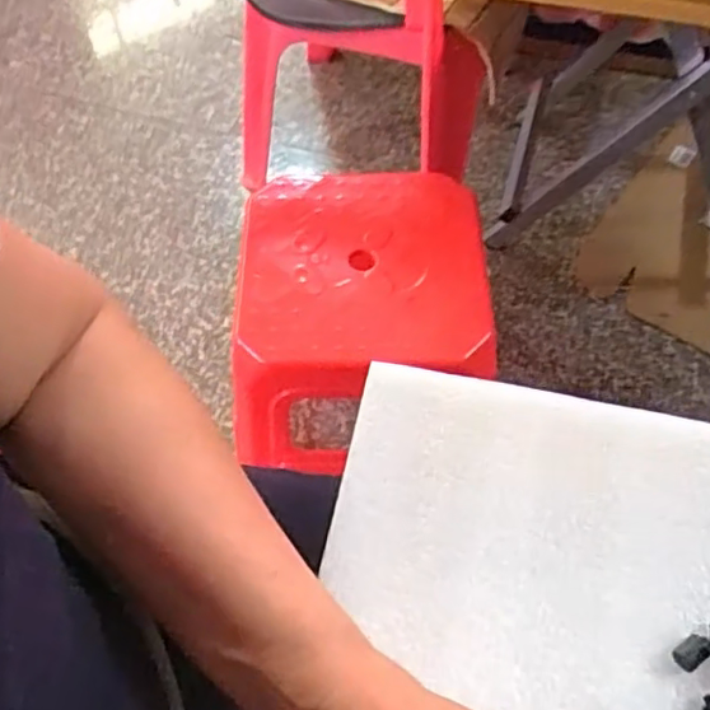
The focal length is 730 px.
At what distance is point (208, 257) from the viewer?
1.084m

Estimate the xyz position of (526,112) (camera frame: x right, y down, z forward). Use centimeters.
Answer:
(29.7, -42.2, 128.3)

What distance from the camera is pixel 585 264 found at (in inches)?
43.90

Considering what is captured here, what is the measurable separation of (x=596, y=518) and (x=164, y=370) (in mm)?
209

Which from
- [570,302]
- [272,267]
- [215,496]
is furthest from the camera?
[570,302]

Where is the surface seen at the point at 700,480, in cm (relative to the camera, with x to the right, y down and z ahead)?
(15.7, 5.7, 33.4)

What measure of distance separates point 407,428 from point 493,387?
4.5 cm

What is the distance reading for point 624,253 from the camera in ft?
3.700

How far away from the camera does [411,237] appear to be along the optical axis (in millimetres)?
759

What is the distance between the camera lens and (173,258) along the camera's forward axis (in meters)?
1.100

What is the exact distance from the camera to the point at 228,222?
45.46 inches

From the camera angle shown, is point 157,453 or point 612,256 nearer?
point 157,453

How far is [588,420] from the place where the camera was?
0.343 meters

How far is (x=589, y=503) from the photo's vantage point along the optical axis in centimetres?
33.2

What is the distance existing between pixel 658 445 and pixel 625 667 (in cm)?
9.9

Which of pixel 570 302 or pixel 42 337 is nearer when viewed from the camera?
pixel 42 337

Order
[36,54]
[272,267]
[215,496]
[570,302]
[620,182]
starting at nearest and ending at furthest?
[215,496]
[272,267]
[570,302]
[620,182]
[36,54]

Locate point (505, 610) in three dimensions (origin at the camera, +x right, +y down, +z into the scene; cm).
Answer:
(6.4, 10.9, 31.2)

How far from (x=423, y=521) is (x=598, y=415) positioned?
0.316 ft

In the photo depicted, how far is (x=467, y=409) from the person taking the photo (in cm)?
34.8

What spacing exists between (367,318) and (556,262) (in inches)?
21.14

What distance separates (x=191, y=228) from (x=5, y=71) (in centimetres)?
54.7

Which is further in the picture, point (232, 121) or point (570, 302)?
point (232, 121)
